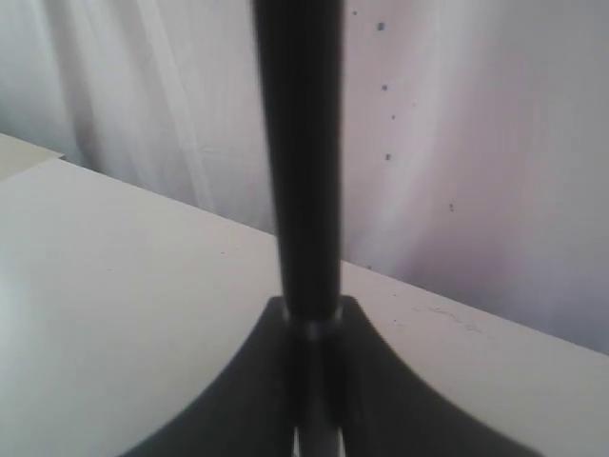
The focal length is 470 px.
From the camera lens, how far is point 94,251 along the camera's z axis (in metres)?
0.833

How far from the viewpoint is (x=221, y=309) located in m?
0.674

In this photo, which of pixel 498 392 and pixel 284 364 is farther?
pixel 498 392

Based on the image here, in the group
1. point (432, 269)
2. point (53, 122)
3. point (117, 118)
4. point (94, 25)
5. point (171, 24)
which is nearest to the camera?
point (432, 269)

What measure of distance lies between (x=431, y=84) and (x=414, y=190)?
16.1 cm

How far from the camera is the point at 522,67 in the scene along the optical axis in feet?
1.718

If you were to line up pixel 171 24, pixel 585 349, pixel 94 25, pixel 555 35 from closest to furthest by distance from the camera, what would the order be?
1. pixel 555 35
2. pixel 585 349
3. pixel 171 24
4. pixel 94 25

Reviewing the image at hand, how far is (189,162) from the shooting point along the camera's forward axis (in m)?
1.058

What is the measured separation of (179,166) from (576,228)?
32.03 inches

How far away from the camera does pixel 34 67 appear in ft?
4.256

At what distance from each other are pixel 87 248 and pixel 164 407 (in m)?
0.401

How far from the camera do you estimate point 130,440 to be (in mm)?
520

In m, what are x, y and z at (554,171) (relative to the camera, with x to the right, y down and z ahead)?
(0.296, -0.043, 0.558)

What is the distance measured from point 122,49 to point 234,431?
3.536 feet

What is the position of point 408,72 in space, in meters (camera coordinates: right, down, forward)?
(0.137, -0.177, 0.613)

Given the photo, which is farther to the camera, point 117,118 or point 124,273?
point 117,118

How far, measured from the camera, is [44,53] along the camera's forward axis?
1230 mm

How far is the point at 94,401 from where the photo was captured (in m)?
0.568

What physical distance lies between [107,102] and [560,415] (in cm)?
110.4

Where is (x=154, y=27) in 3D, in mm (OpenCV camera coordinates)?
(-285, -347, 904)

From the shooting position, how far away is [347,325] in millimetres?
100

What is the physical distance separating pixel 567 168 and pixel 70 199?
92.3 centimetres
